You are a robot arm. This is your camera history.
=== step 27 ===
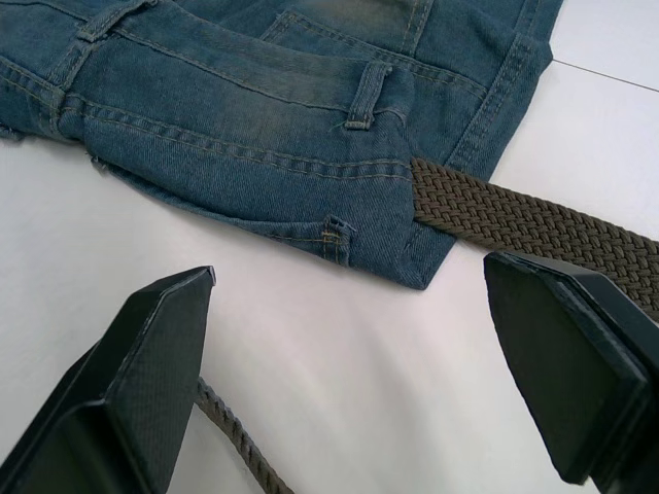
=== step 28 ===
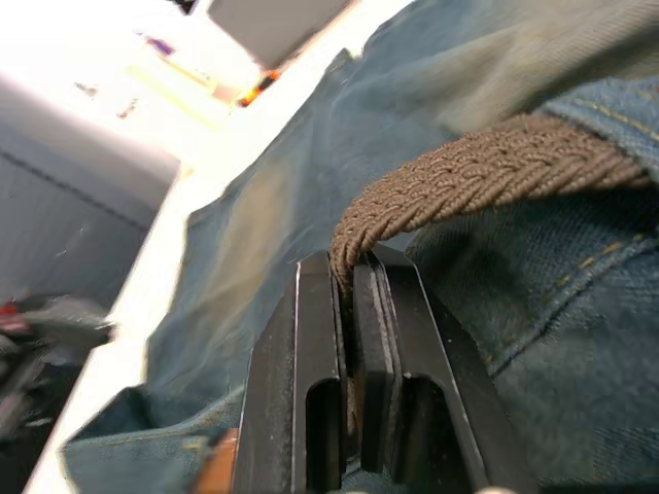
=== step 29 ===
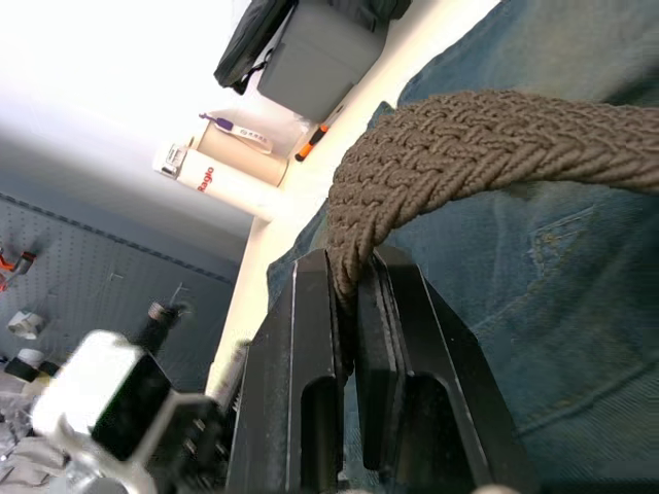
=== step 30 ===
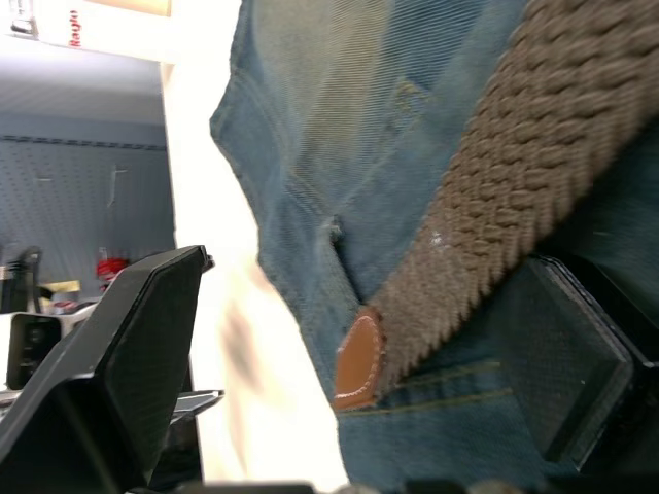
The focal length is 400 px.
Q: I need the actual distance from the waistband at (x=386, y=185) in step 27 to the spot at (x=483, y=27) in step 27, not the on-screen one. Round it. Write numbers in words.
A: Fourteen centimetres.
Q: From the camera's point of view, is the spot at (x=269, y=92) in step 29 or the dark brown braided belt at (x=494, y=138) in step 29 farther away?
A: The spot at (x=269, y=92) in step 29.
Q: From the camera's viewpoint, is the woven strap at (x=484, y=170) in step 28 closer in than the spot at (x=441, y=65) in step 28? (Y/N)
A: Y.
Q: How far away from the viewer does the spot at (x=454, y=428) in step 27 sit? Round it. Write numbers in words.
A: Seventeen centimetres.
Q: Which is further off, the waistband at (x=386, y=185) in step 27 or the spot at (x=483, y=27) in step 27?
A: The spot at (x=483, y=27) in step 27.
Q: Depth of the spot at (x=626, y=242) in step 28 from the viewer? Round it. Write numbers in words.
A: Seven centimetres.
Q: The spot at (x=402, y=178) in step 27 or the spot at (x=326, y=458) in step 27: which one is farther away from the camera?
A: The spot at (x=402, y=178) in step 27.
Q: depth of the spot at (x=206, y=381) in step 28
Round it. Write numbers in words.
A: Twenty-seven centimetres.
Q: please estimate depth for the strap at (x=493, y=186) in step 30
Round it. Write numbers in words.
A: Eight centimetres.
